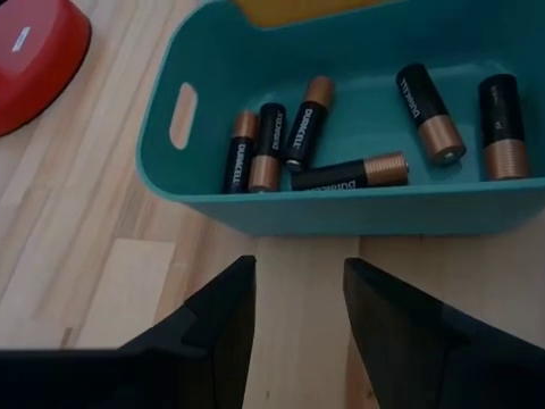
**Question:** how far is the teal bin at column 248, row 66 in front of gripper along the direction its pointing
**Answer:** 10.9 cm.

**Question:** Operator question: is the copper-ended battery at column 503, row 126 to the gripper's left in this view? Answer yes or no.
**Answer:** No.

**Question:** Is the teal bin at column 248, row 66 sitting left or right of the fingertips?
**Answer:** Left.

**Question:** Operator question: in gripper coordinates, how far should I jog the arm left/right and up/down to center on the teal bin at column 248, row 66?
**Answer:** 1.9 cm to the left, 5.9 cm up.

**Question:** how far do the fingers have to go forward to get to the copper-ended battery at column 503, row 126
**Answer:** 5.1 cm.

